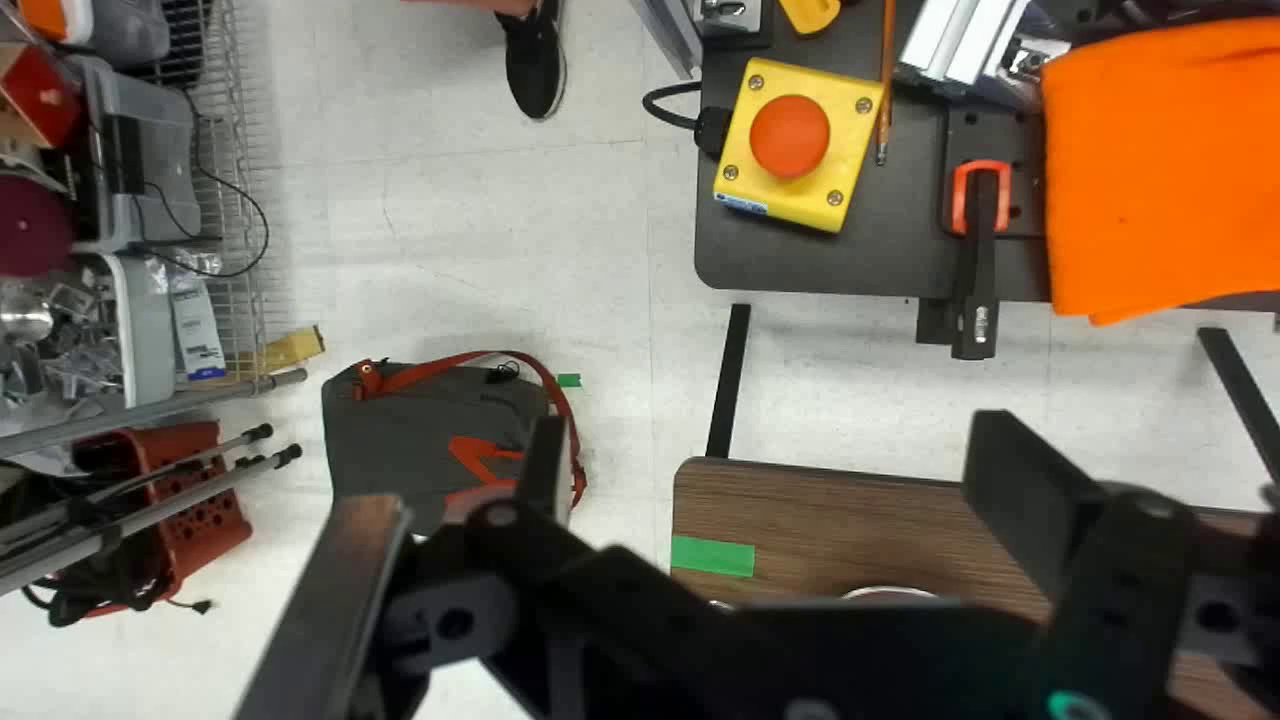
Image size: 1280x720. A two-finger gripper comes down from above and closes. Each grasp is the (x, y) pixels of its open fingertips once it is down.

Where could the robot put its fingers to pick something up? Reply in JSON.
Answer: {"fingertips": [[722, 132], [871, 166]]}

